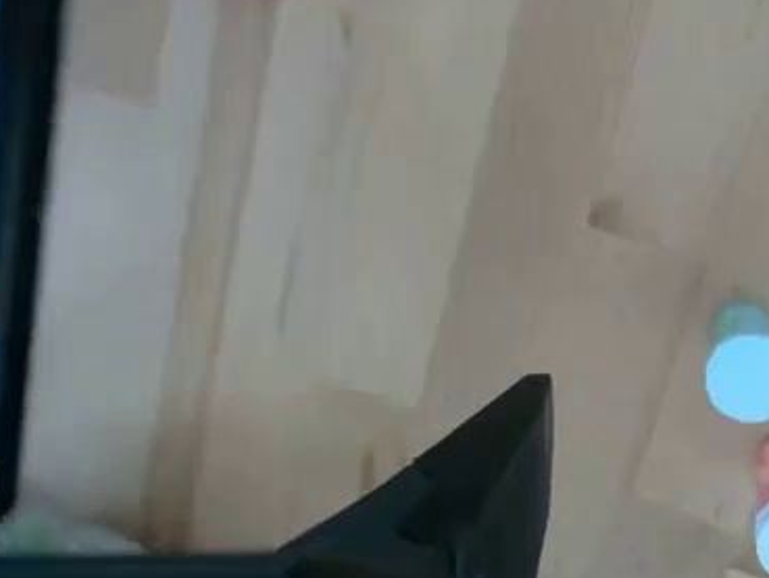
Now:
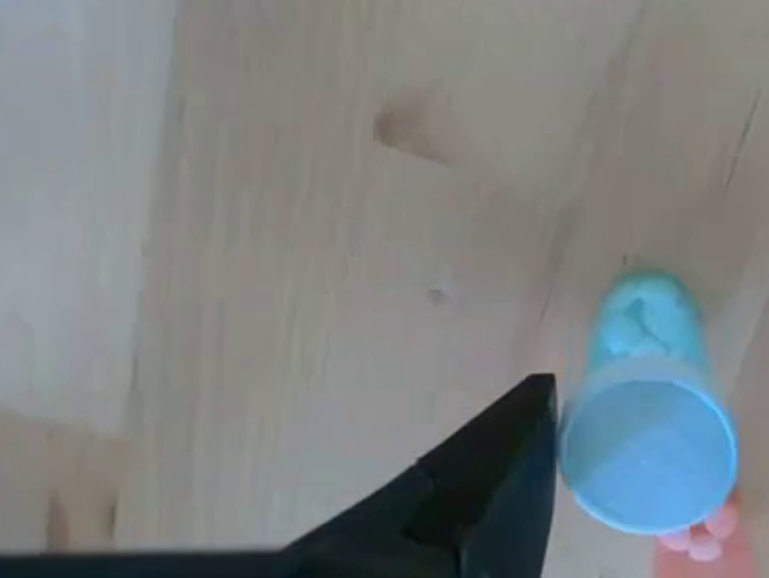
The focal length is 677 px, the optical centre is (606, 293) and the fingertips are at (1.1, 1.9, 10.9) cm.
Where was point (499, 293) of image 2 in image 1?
[655, 315]
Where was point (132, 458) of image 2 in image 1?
[420, 420]
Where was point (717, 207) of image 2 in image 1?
out of view
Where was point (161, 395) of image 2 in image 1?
[444, 380]
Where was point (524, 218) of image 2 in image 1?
[675, 267]
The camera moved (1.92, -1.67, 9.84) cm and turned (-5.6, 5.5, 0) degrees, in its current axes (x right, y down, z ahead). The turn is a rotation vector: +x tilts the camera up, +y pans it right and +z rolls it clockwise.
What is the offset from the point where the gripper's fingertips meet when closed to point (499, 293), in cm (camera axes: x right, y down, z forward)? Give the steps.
In image 1: (655, 315)
Lens distortion: small
Corrected for the turn = (655, 315) rotated by (5.6, -5.5, 0) degrees = (590, 249)
Parallax in x = 590 - 499 = 91 px
Pixels from centre = 590 - 606 = -16 px
Depth = (focal length * move right - pixels from centre * move ahead) / parallax = (677 * 1.92 - (-16) * 9.84) / 91 = (1299.84 - (-157.44)) / 91 = 1457.28 / 91 = 16.0 cm
Right of the camera = (x - centre x) * depth / focal length = (499 - 606) * 16.0 / 677 = -2.5 cm
Down from the camera = (y - centre y) * depth / focal length = (293 - 293) * 16.0 / 677 = 0.0 cm
From the fingertips = (right, down, depth) - fingertips = (-2.5, 0.0, 16.0) - (1.1, 1.9, 10.9) = (-3.6, -1.9, 5.1) cm
Would the fingertips close on that exact spot? no
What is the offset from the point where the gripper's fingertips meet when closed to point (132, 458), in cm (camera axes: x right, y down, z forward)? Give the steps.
In image 1: (420, 420)
Lens distortion: small
Corrected for the turn = (420, 420) rotated by (5.6, -5.5, 0) degrees = (351, 355)
Parallax in x = 351 - 132 = 219 px
Pixels from centre = 351 - 606 = -255 px
Depth = (focal length * move right - pixels from centre * move ahead) / parallax = (677 * 1.92 - (-255) * 9.84) / 219 = (1299.84 - (-2509.2)) / 219 = 3809.04 / 219 = 17.4 cm
Right of the camera ~ -12.4 cm
Down from the camera ~ 4.3 cm
From the fingertips = (right, down, depth) - fingertips = (-12.4, 4.3, 17.4) - (1.1, 1.9, 10.9) = (-13.5, 2.4, 6.5) cm
Would the fingertips close on that exact spot? no
